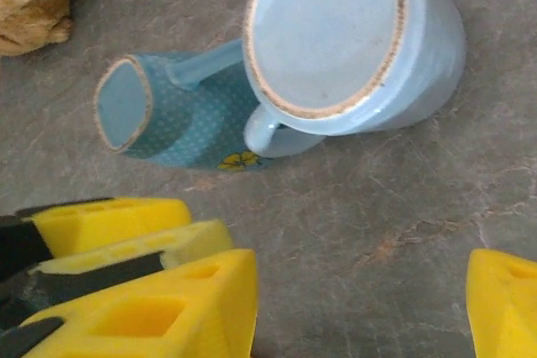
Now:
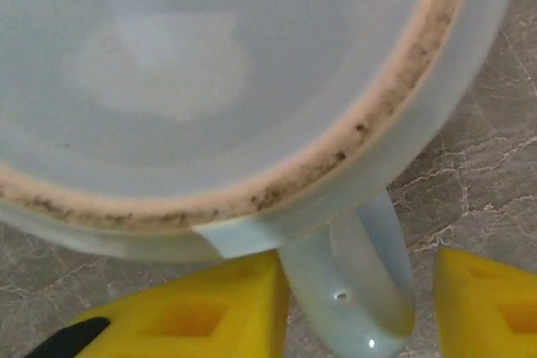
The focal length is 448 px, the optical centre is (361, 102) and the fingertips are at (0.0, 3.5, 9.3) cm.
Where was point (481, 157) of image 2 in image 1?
out of view
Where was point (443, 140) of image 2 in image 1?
[523, 149]
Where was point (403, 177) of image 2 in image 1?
[497, 167]
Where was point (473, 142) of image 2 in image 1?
out of view
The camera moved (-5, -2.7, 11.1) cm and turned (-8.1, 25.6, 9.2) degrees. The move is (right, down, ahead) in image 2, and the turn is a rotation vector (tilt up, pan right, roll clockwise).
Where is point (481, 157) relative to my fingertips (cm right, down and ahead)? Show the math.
Same point in image 1: out of view, so can't triangulate
Depth: about 14.2 cm
Right of the camera = (x - centre x) * depth / focal length = (481 - 361) * 14.2 / 448 = 3.8 cm
Down from the camera = (y - centre y) * depth / focal length = (157 - 102) * 14.2 / 448 = 1.7 cm
From the fingertips = (right, down, depth) - fingertips = (3.8, 1.7, 14.2) - (0.0, 3.5, 9.3) = (3.8, -1.8, 4.9) cm
Would closing now pinch that exact spot? no
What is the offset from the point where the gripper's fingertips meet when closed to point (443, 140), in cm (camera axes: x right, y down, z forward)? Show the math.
Same point in image 1: (523, 149)
Lens distortion: small
Without the rotation = (523, 149) rotated by (8.1, -25.6, -9.2) degrees = (317, 75)
Shift in x = 317 - 443 = -126 px
Pixels from centre = 317 - 361 = -44 px
Depth = (focal length * move right - pixels from centre * move ahead) / shift = (448 * (-5) - (-44) * 11.1) / (-126) = (-2240 - (-488.4)) / (-126) = -1751.6 / (-126) = 13.9 cm
Right of the camera = (x - centre x) * depth / focal length = (443 - 361) * 13.9 / 448 = 2.5 cm
Down from the camera = (y - centre y) * depth / focal length = (140 - 102) * 13.9 / 448 = 1.2 cm
From the fingertips = (right, down, depth) - fingertips = (2.5, 1.2, 13.9) - (0.0, 3.5, 9.3) = (2.5, -2.3, 4.6) cm
Would closing now pinch that exact spot? no
